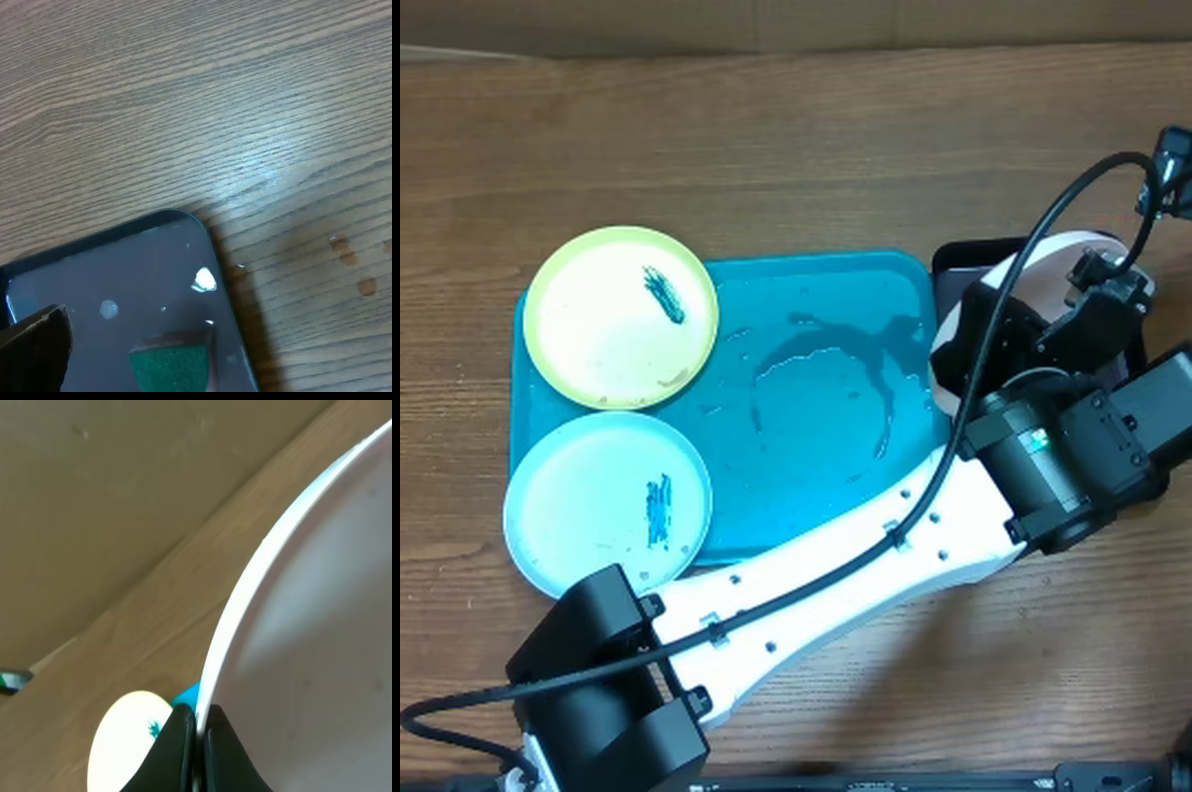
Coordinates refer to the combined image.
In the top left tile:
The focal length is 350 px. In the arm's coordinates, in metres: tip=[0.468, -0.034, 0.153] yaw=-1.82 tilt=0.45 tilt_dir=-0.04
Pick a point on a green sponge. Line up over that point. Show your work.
Green sponge: pixel (170, 360)
Spot straight below the gripper: (261, 245)
Offset right in the image ~ -0.057 m
Offset up in the image ~ -0.072 m
Image right, in the arm's axes = (cos(yaw), sin(yaw)) = (cos(-1.82), sin(-1.82)) = (-0.247, -0.969)
Image up, in the arm's axes = (-sin(yaw), cos(yaw)) = (0.969, -0.247)
Move = offset right * image right + offset up * image up = -0.057 * (-0.247, -0.969) + (-0.072) * (0.969, -0.247) = (-0.056, 0.073) m
New position = tip + move = (0.468, -0.034) + (-0.056, 0.073) = (0.412, 0.039) m
Distance to move = sqrt((-0.056)**2 + 0.073**2) = 0.092 m
Lined up already (within 0.02 m)? 0.092 >= 0.02, so no
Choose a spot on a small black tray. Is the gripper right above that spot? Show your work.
Small black tray: pixel (111, 294)
Spot straight below the gripper: (261, 245)
Offset right in the image ~ -0.110 m
Offset up in the image ~ -0.038 m
Image right, in the arm's axes = (cos(yaw), sin(yaw)) = (cos(-1.82), sin(-1.82)) = (-0.247, -0.969)
Image up, in the arm's axes = (-sin(yaw), cos(yaw)) = (0.969, -0.247)
Move = offset right * image right + offset up * image up = -0.110 * (-0.247, -0.969) + (-0.038) * (0.969, -0.247) = (-0.010, 0.116) m
New position = tip + move = (0.468, -0.034) + (-0.010, 0.116) = (0.458, 0.082) m
Distance to move = sqrt((-0.010)**2 + 0.116**2) = 0.116 m
Lined up (within 0.02 m)? 0.116 >= 0.02, so no
